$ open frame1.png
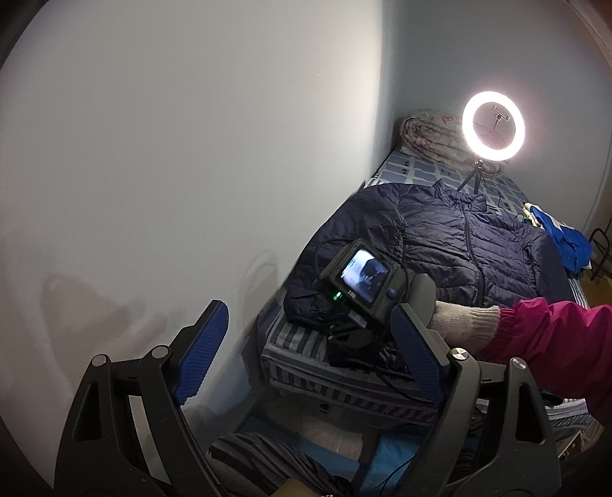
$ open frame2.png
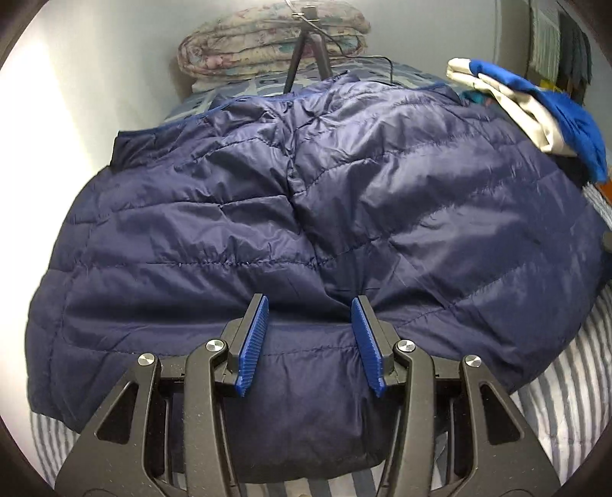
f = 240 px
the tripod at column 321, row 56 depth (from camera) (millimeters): 270
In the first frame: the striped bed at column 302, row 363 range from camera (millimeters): 325
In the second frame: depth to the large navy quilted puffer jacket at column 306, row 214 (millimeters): 145
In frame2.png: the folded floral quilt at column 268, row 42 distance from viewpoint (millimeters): 610
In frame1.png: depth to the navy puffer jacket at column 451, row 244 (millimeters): 522
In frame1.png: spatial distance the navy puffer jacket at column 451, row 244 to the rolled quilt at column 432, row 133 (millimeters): 974
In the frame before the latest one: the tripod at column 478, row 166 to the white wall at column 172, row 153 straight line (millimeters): 957
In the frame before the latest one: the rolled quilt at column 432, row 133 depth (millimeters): 1143
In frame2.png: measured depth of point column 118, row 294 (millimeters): 107
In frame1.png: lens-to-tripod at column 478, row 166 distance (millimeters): 691
